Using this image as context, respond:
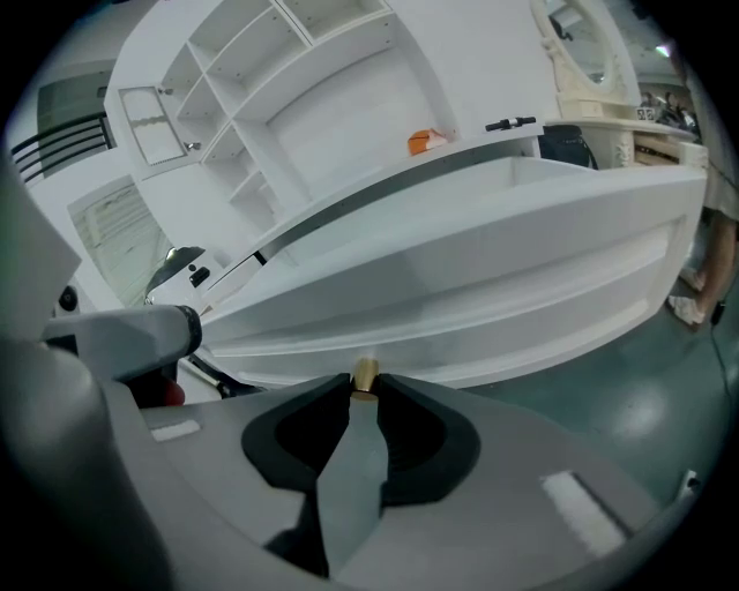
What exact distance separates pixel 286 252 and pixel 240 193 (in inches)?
23.16

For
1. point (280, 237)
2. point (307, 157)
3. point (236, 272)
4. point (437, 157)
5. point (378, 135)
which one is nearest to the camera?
point (437, 157)

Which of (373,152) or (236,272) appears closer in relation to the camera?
(236,272)

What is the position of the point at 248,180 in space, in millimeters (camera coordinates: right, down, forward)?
(-498, -468, 568)

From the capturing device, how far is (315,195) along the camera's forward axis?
0.79 metres

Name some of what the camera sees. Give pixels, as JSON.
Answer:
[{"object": "brass knob", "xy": [364, 373]}]

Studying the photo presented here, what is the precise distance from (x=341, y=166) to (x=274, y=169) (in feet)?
0.97

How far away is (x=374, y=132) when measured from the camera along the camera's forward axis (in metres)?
0.58

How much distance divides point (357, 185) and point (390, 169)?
5.9cm

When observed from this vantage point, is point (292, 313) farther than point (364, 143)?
No

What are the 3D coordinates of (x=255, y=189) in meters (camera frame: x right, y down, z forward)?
(-0.589, -0.539, 0.740)

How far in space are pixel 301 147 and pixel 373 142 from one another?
1.109 feet

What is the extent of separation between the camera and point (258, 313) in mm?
120

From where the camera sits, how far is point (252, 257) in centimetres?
37.1

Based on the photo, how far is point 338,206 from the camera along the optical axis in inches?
11.61

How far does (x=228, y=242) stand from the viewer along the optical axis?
41.44 inches

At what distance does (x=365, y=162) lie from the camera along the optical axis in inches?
26.31

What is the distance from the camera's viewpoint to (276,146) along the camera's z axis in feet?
2.02
